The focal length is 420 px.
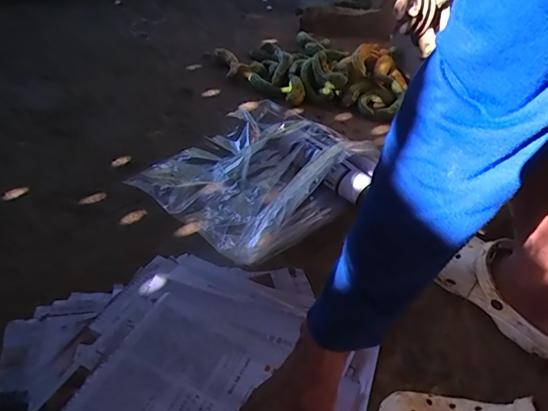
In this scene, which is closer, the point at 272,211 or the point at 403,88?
the point at 272,211

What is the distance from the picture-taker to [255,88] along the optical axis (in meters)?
0.984

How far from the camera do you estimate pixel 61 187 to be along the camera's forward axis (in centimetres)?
70.7

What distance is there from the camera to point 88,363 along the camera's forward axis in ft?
1.576

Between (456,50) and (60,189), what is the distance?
642mm

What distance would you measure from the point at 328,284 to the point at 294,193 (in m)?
0.258

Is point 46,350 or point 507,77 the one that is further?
point 46,350

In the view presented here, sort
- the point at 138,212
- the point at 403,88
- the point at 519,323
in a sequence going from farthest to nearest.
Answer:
1. the point at 403,88
2. the point at 138,212
3. the point at 519,323

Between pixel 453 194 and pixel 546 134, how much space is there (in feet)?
0.244

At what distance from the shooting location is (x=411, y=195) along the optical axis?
1.015ft

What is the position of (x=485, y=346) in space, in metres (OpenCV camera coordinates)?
(0.267, 0.179, 0.511)

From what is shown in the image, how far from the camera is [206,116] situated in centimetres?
88.4

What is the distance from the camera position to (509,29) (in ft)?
0.789

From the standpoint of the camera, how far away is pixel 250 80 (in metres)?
1.012

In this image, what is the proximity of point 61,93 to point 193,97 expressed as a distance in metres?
0.274

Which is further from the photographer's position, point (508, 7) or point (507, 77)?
point (507, 77)

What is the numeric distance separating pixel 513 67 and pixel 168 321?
0.449m

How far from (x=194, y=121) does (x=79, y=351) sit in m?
0.503

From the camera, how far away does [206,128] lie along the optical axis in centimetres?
84.9

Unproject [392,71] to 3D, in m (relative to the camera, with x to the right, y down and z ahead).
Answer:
(0.286, -0.325, 0.994)

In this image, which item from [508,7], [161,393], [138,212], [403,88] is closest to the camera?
[508,7]

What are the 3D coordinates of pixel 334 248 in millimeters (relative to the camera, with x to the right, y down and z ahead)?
(94, 66, 643)

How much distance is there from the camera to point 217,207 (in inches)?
26.48
